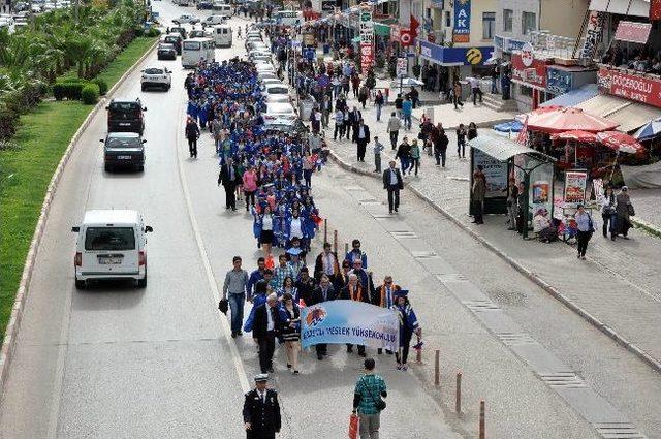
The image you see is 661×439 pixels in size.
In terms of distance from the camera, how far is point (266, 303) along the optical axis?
22875 mm

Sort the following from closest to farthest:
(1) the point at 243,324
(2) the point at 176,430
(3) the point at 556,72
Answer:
(2) the point at 176,430
(1) the point at 243,324
(3) the point at 556,72

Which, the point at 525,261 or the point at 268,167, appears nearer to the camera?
the point at 525,261

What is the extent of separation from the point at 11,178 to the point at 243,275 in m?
16.9

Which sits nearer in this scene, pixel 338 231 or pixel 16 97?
pixel 338 231

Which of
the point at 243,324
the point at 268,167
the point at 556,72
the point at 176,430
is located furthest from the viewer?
the point at 556,72

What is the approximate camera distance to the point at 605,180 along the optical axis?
41.2 metres

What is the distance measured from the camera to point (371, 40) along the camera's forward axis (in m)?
71.6

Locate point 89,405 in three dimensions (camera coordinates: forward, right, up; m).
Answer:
(21.05, -3.60, -2.78)

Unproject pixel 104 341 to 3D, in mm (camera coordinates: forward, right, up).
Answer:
(24781, -3968, -2143)

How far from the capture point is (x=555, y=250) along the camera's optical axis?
33281 millimetres

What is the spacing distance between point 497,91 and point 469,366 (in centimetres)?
4063

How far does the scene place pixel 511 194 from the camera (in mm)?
35594

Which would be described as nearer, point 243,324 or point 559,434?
point 559,434

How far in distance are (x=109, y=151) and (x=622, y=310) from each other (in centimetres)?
2329

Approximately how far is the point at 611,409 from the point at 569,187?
1447 cm

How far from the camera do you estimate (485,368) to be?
23.5m

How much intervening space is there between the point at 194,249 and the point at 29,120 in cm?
2832

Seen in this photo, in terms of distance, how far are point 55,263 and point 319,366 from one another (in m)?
10.3

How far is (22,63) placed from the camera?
213ft

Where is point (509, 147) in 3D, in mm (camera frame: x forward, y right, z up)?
(35344, 4494, 1813)

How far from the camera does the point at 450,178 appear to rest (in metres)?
44.9

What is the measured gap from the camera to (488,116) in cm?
5875
